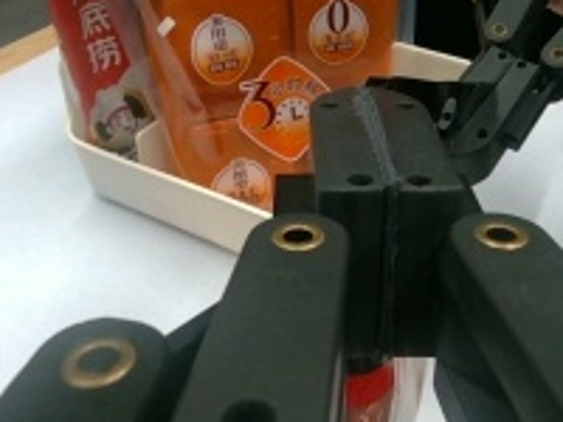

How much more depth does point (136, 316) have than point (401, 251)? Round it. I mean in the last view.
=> roughly 25 centimeters
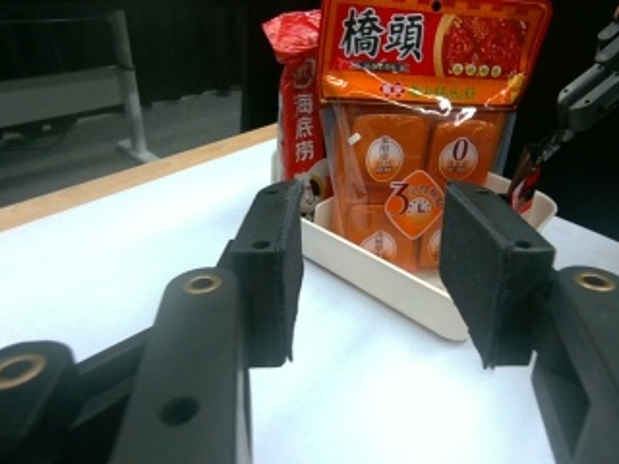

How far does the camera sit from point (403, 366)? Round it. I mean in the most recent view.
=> roughly 31 centimeters
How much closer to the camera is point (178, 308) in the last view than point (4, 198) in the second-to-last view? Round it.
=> 34 centimeters
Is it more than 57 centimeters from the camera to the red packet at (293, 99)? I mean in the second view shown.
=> no
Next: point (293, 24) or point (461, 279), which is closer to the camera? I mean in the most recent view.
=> point (461, 279)
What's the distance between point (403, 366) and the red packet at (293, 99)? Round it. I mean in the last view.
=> roughly 23 centimeters
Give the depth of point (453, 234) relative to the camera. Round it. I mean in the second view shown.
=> roughly 10 centimeters
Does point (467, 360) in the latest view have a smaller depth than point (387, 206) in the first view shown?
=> no
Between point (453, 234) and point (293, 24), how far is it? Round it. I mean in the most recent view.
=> roughly 26 centimeters
